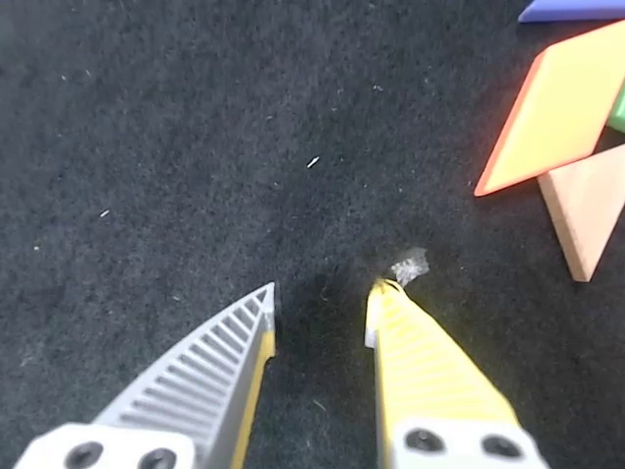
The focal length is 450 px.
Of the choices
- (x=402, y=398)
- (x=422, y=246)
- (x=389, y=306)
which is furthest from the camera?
(x=422, y=246)

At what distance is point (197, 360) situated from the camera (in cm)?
9.8

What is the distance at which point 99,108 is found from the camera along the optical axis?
0.475 ft

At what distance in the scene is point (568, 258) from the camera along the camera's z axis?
13.9cm

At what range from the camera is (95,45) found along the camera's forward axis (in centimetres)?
14.5

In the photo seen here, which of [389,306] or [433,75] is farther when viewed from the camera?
[433,75]

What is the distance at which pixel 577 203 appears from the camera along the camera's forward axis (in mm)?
133

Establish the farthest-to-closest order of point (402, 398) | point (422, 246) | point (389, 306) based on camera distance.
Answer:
point (422, 246)
point (389, 306)
point (402, 398)

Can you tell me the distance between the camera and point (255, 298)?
0.123 metres

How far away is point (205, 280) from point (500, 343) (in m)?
0.094

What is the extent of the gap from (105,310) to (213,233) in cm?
4.2

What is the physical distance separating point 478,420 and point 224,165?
10.1cm

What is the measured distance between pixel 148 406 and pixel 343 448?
0.253ft

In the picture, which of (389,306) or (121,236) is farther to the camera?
(121,236)

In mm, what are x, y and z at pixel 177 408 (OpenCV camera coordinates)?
(-25, 32, 84)

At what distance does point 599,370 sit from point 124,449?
0.453 ft

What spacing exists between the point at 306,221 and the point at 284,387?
5.3cm

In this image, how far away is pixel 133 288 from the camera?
143mm

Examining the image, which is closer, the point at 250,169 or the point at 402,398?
the point at 402,398

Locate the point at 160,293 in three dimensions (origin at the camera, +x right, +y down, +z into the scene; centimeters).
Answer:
(-4.8, 1.9, 14.2)

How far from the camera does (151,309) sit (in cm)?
14.2

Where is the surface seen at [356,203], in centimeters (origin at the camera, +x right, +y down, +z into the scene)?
(1.4, -1.0, 14.3)

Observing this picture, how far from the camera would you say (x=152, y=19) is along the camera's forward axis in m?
0.146
